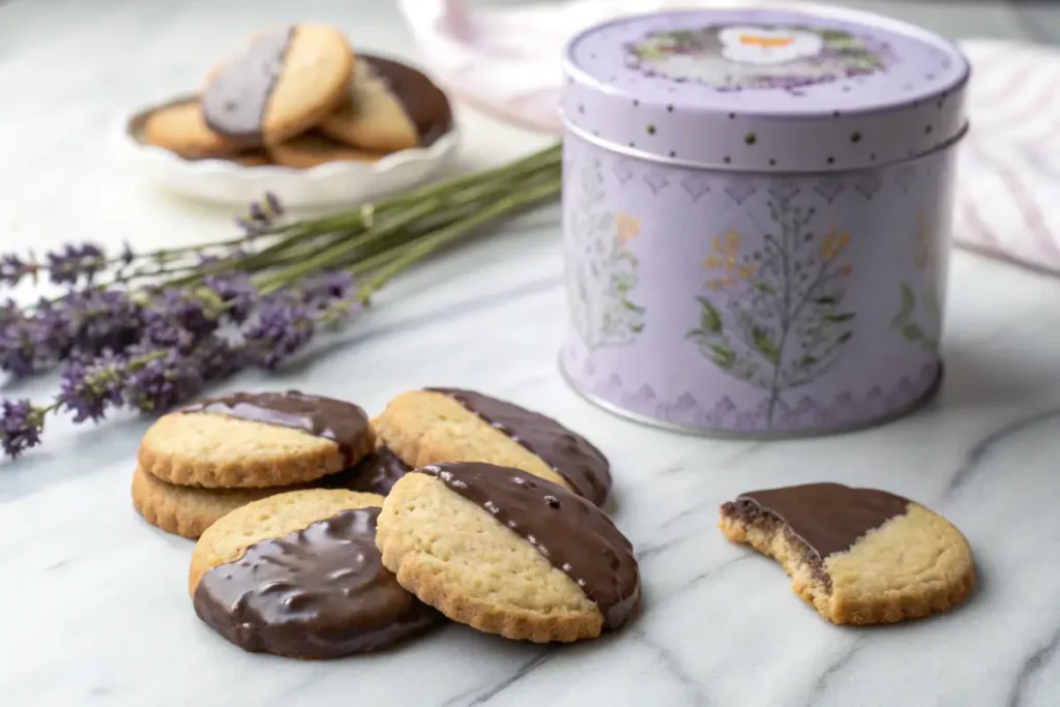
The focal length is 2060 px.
Give me the longest visible dimension of the white ceramic plate.
A: 11.5 cm B: 17.2 cm
=> A: 11.5 cm
What distance separates the chocolate-dipped shortbread cookie at <508, 554> from the camera?
A: 52.1 cm B: 32.0 cm
=> A: 52.1 cm
Tell me the actual length of the chocolate-dipped shortbread cookie at <508, 554>.
A: 15.0 cm B: 6.9 cm
=> B: 6.9 cm
